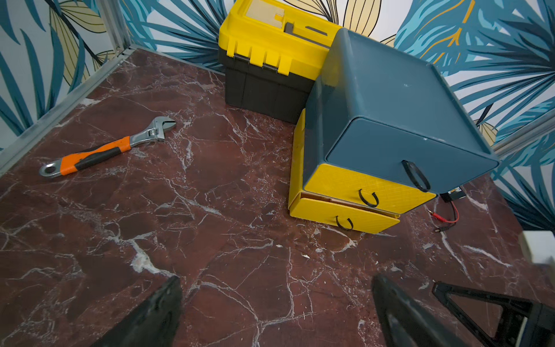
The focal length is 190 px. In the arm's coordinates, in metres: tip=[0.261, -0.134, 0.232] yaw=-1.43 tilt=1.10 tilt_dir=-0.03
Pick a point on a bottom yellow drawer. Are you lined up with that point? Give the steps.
Bottom yellow drawer: at (342, 212)
Going straight down, the gripper lands at: (226, 305)
Error right in the image ≈ 0.171 m
Error up in the image ≈ 0.124 m
Image right, in the arm's axes = (cos(yaw), sin(yaw)) = (cos(-1.43), sin(-1.43)) = (0.140, -0.990)
Image up, in the arm's axes = (-sin(yaw), cos(yaw)) = (0.990, 0.140)
Move = error right × image right + error up × image up = 0.171 × (0.140, -0.990) + 0.124 × (0.990, 0.140) = (0.147, -0.152) m
New position = tip + move = (0.261, -0.134) + (0.147, -0.152) = (0.408, -0.286) m
Length of the move = √(0.147² + (-0.152)²) = 0.211 m
Lined up (within 0.02 m)? 0.211 ≥ 0.02, so no
